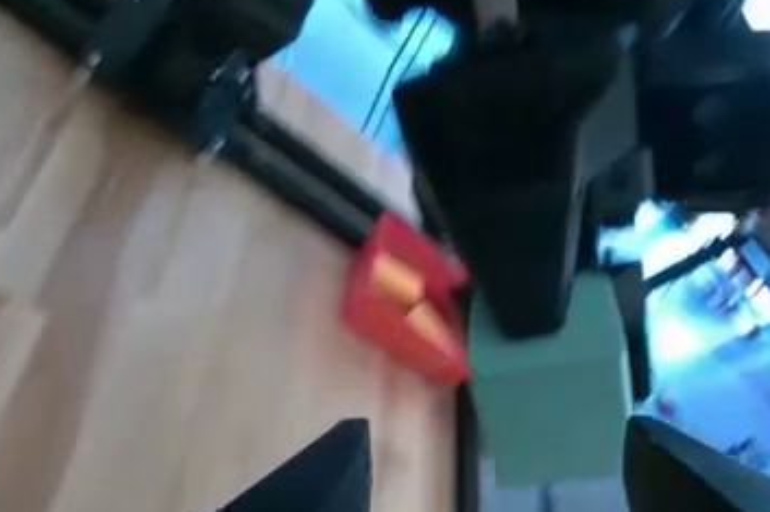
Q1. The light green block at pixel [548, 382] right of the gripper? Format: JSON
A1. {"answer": true}

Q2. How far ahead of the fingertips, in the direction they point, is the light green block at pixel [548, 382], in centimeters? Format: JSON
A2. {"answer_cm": 3.5}

